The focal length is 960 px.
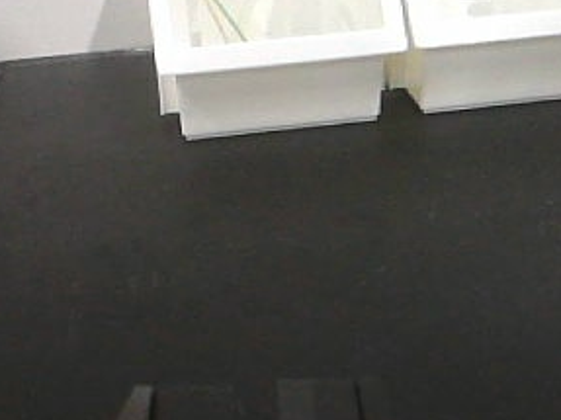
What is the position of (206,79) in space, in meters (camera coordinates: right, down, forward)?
(-0.047, -0.082, 0.590)

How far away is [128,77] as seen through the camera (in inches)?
28.70

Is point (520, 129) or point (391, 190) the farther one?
point (520, 129)

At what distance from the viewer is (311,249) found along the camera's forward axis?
48.9 cm

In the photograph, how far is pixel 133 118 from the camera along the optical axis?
656mm

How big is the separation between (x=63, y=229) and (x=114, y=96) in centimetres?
19.9

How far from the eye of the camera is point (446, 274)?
46.2 cm

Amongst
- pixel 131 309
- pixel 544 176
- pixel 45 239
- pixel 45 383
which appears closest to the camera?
pixel 45 383

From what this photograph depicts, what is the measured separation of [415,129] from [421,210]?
10.8 cm

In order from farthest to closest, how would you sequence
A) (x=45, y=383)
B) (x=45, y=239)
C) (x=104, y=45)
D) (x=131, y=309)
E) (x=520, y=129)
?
(x=104, y=45), (x=520, y=129), (x=45, y=239), (x=131, y=309), (x=45, y=383)

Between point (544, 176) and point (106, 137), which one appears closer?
point (544, 176)

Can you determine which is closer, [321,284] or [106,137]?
[321,284]

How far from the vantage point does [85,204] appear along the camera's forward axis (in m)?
0.546

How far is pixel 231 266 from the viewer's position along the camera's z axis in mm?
478

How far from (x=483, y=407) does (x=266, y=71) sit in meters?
0.281

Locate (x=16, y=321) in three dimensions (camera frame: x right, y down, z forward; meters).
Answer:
(-0.124, 0.052, 0.444)

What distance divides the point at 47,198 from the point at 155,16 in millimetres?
132

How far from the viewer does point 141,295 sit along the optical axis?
0.458 meters

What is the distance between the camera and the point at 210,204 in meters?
0.538

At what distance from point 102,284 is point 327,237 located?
0.119 m

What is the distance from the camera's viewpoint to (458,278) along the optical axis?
0.458m

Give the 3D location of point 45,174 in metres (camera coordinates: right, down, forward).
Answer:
(-0.145, -0.022, 0.582)

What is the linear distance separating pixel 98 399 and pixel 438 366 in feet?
0.466
